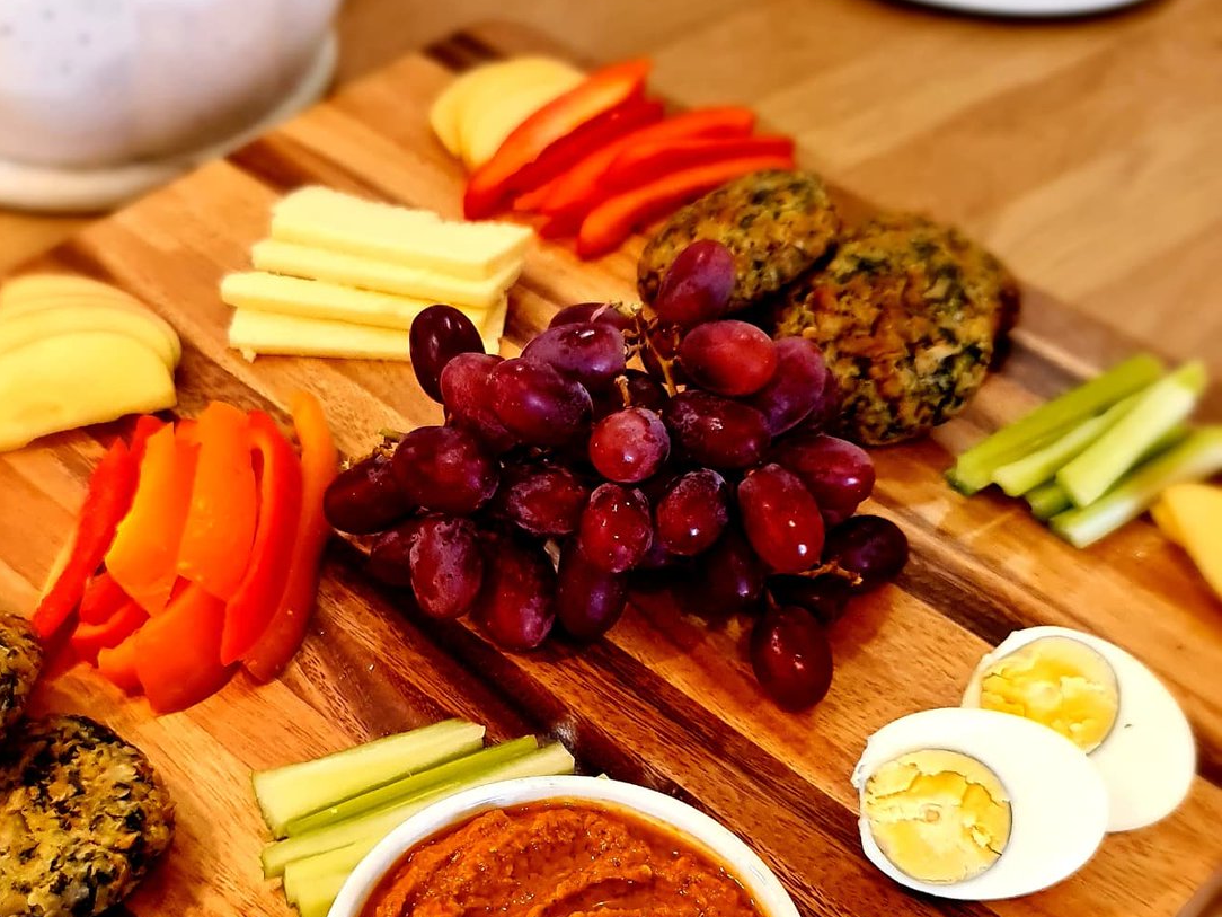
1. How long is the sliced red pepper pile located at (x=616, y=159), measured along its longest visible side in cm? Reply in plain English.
A ruler laid along the sliced red pepper pile located at (x=616, y=159) would read about 10.1 centimeters.
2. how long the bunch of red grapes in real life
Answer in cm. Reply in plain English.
The true length of the bunch of red grapes, not its pixel size, is 13.9 centimeters.
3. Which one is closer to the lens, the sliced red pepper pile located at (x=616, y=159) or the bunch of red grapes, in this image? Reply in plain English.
Looking at the sliced red pepper pile located at (x=616, y=159) and the bunch of red grapes, what sits nearer the lens is the bunch of red grapes.
